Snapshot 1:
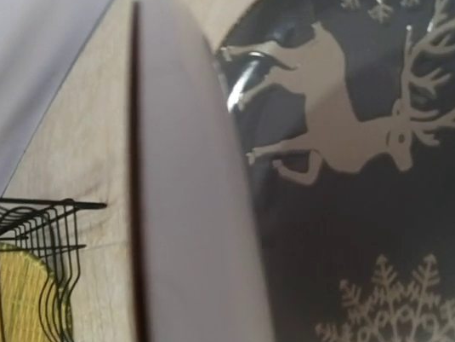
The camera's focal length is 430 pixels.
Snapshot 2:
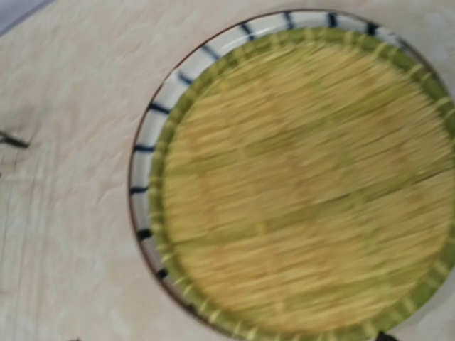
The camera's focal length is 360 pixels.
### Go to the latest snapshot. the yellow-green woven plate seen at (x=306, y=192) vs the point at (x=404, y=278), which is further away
The farther one is the yellow-green woven plate seen at (x=306, y=192).

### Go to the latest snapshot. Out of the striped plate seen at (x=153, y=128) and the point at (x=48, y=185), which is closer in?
The striped plate seen at (x=153, y=128) is nearer.

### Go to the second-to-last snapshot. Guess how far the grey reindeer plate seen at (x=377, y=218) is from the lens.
Somewhere near 186 mm.

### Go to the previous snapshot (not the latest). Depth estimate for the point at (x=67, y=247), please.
Its depth is about 479 mm.

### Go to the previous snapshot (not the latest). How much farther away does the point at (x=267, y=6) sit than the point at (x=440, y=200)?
Roughly 63 mm.

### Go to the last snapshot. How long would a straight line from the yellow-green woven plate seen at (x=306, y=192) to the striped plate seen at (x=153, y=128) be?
Around 116 mm.

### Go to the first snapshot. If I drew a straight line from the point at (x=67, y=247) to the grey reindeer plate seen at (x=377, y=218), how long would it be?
About 391 mm, straight-line.

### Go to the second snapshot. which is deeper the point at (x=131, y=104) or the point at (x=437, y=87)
the point at (x=131, y=104)

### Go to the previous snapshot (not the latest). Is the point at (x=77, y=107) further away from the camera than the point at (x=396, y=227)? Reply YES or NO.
YES.

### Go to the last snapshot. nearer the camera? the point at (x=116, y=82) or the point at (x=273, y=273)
The point at (x=273, y=273) is nearer.

